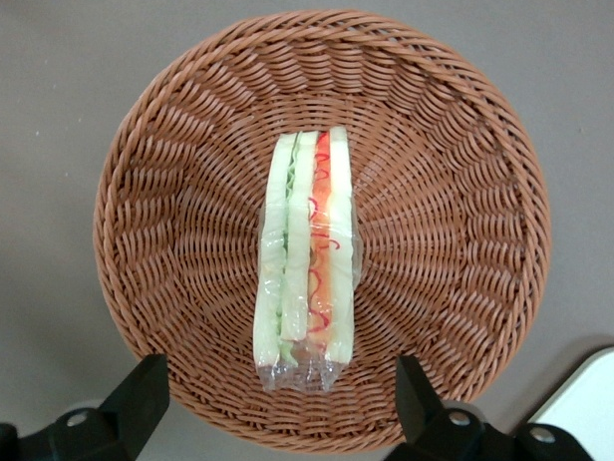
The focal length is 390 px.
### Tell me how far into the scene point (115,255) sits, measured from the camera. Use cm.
About 26 centimetres

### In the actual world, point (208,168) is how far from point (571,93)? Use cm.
About 26 centimetres

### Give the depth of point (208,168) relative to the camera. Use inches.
About 11 inches

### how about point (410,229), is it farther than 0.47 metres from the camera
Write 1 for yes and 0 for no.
0

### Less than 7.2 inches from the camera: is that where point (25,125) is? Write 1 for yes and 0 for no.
0

